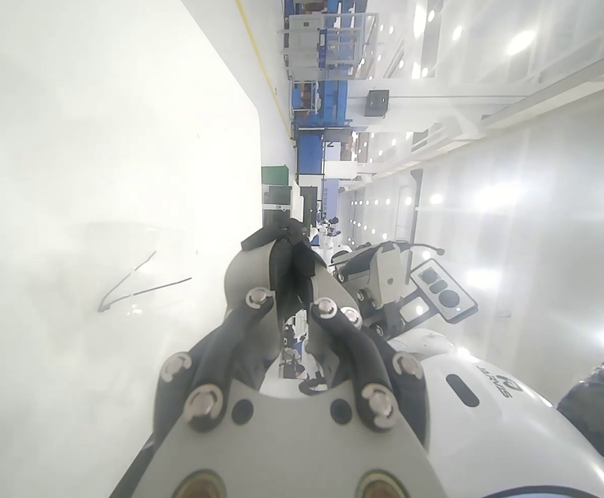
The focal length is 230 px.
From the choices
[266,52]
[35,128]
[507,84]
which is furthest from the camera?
[507,84]

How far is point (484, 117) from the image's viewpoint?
4.614 m

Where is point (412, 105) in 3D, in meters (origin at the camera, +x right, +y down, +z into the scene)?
(2.281, -2.979, 4.784)

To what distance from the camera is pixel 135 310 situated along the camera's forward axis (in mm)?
272

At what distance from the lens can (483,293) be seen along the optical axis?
14.949 feet

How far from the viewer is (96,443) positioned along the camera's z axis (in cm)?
22.4

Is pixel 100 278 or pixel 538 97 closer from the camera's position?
pixel 100 278

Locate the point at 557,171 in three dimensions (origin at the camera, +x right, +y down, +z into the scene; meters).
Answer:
(3.989, -1.219, 3.670)

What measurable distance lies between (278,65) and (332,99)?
144.1 centimetres

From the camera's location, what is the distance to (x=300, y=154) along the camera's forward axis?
5.713 meters

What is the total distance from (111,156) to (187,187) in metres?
0.139

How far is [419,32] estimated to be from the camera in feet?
15.377

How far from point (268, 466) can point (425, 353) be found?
624 mm

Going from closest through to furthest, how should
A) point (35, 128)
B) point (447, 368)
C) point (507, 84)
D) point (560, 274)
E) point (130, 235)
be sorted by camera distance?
1. point (35, 128)
2. point (130, 235)
3. point (447, 368)
4. point (560, 274)
5. point (507, 84)

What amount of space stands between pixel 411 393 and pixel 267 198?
9.673 ft

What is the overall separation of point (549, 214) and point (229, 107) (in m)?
5.198

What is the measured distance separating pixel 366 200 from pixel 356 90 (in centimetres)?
286.0

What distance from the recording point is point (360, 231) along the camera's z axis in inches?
272.91

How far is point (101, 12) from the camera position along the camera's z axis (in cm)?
21.6

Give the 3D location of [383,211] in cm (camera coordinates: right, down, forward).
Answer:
(238.8, -110.1, 678.7)

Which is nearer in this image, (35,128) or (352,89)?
(35,128)

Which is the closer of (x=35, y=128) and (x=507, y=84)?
(x=35, y=128)

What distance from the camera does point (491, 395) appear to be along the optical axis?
377 mm
